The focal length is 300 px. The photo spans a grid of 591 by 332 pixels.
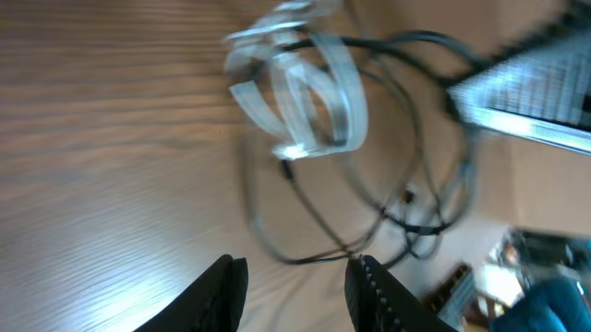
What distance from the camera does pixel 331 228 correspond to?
15.09 inches

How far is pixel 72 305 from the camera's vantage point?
21.7 centimetres

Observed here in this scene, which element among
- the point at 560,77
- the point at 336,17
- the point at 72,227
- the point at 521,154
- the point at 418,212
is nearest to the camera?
the point at 560,77

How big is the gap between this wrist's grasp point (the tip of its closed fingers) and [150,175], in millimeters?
197

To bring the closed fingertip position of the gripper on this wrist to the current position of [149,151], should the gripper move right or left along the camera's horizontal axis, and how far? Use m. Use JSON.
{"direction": "left", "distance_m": 0.122}

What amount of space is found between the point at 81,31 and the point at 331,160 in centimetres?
27.6

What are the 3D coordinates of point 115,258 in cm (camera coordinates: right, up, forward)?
(-14.3, -7.3, 23.4)

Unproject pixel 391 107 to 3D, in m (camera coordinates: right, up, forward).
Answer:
(0.145, 0.091, 0.461)

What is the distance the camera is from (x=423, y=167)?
523 millimetres

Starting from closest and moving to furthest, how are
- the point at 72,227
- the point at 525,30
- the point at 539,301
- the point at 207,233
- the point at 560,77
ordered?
the point at 560,77, the point at 72,227, the point at 207,233, the point at 525,30, the point at 539,301

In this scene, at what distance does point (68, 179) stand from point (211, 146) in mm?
111

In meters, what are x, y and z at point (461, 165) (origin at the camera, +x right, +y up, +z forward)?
(0.339, 0.002, 0.619)

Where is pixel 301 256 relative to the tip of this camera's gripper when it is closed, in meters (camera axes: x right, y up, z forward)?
(0.006, -0.073, 0.258)

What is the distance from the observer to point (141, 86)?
0.243m

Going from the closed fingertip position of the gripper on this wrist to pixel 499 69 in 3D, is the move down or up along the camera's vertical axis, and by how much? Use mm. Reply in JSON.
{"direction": "up", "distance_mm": 74}

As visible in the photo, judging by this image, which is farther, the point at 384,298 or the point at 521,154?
the point at 521,154

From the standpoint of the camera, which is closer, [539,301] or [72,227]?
[72,227]

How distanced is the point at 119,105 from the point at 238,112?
0.104 metres

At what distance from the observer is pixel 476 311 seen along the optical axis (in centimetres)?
202.9

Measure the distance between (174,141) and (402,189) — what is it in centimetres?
35.8

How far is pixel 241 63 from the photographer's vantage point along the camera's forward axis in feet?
0.980

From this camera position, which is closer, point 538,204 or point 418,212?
point 418,212

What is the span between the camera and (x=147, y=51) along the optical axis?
245 millimetres

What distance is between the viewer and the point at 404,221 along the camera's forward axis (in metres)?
0.488

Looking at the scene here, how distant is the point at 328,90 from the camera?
372mm

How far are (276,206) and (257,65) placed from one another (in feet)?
0.492
